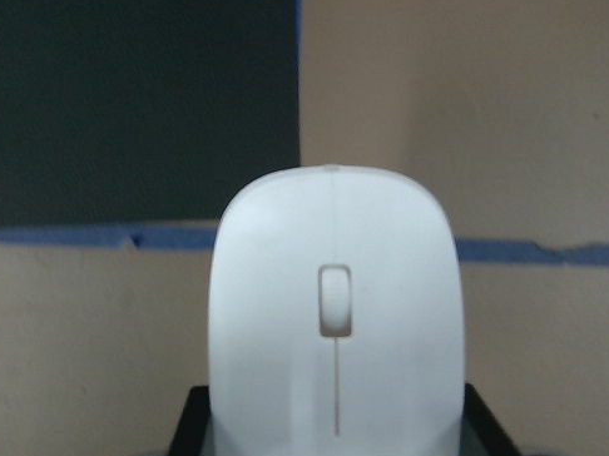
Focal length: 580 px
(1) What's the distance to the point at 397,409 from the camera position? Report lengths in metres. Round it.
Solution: about 0.14 m
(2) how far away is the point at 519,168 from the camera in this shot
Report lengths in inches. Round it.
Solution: about 9 in
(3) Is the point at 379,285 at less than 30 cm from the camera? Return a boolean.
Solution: true
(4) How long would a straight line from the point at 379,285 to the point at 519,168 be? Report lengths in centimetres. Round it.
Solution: about 12 cm
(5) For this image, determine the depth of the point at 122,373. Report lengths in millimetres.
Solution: about 247 mm
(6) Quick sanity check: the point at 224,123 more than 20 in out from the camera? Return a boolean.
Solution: false
